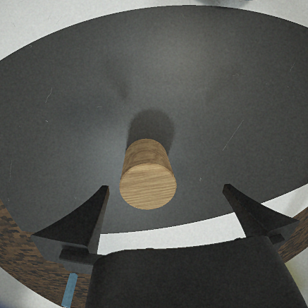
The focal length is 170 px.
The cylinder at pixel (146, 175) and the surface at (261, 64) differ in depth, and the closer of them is the cylinder at pixel (146, 175).
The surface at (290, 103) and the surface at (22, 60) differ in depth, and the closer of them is the surface at (22, 60).
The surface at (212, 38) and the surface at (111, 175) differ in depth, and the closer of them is the surface at (212, 38).
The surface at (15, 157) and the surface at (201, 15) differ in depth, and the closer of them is the surface at (201, 15).
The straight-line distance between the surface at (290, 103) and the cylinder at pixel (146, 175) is 23.7 cm.
